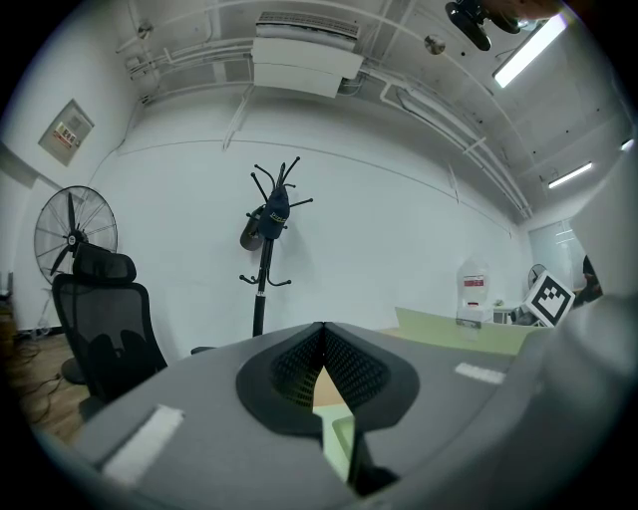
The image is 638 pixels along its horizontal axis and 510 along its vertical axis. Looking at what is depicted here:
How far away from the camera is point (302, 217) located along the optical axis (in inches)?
38.35

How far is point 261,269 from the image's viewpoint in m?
0.677

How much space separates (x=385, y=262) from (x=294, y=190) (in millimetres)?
826

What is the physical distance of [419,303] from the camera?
105.0 cm

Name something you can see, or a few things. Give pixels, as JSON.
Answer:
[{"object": "green strip", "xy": [340, 445]}]

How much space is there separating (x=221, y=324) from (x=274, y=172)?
1065 millimetres

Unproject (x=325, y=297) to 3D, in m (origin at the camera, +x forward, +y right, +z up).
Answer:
(0.906, 0.024, -0.279)

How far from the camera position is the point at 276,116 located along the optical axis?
1.128m

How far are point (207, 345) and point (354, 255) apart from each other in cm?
110.0

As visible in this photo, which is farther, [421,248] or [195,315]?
[421,248]

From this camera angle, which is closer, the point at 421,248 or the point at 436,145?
the point at 421,248

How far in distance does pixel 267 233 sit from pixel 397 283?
942mm

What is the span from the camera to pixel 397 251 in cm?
108.7

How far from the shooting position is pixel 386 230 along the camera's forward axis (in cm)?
110.0

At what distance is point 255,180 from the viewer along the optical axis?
24.83 inches

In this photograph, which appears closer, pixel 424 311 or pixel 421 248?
pixel 424 311

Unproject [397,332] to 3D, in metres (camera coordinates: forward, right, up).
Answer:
(0.896, 0.516, -0.548)

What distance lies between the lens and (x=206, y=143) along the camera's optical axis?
91.6 cm
